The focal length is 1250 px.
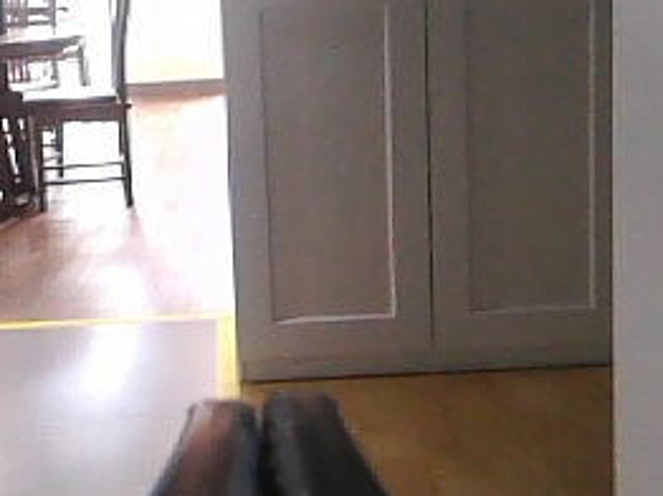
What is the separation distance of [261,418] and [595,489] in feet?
7.086

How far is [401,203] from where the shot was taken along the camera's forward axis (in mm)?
2640

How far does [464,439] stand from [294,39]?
859mm

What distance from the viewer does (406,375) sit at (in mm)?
2754

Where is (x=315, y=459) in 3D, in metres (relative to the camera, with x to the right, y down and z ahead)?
(-0.001, 0.017, 0.103)

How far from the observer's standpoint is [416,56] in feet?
8.420

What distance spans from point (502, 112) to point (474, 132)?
70 millimetres

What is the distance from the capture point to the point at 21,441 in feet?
8.519

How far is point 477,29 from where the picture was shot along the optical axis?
255.9 cm

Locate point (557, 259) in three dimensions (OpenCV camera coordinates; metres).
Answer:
(0.477, 0.022, 2.702)

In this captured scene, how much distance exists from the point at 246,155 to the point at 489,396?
2.307 feet

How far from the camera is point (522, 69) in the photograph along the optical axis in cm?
259.0

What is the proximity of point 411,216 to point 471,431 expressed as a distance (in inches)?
18.37

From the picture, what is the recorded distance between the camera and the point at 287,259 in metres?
2.662

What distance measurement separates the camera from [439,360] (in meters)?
2.726

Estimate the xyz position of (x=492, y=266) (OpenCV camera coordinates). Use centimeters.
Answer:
(33.8, 3.9, 269.0)

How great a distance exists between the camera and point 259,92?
256.4 centimetres

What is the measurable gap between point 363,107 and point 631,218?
111.8 centimetres
